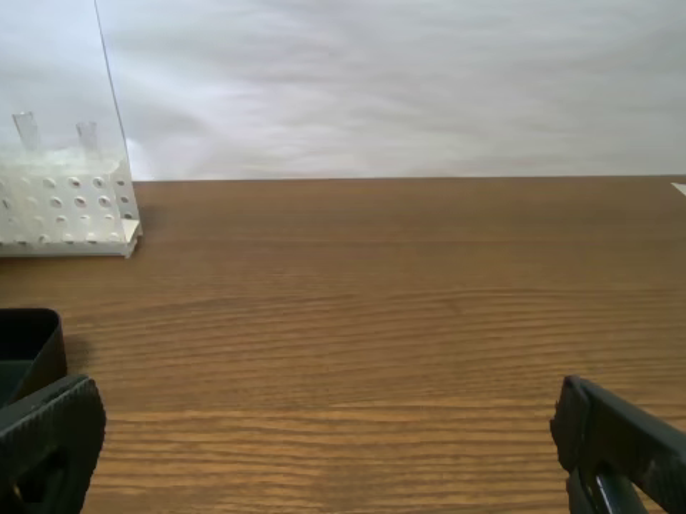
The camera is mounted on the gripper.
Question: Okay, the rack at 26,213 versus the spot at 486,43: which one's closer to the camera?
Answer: rack at 26,213

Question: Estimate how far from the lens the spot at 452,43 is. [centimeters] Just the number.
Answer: 55.3

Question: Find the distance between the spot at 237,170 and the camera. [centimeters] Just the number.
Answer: 61.3

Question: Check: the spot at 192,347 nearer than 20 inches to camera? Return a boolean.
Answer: True

